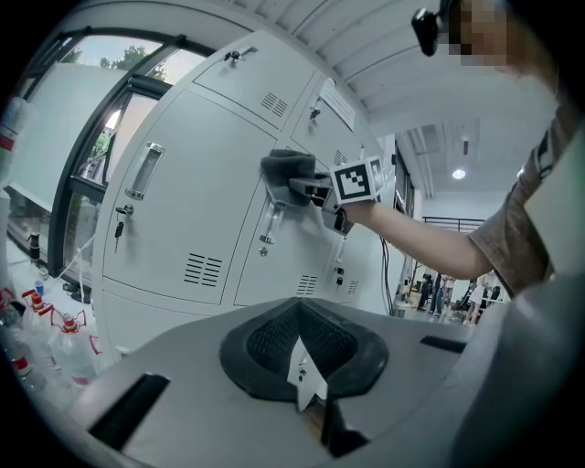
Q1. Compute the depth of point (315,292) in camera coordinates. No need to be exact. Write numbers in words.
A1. forty-three centimetres

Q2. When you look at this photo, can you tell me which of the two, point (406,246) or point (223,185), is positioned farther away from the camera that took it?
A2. point (223,185)

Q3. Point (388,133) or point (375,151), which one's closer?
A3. point (375,151)

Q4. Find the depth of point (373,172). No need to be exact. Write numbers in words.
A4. nineteen centimetres

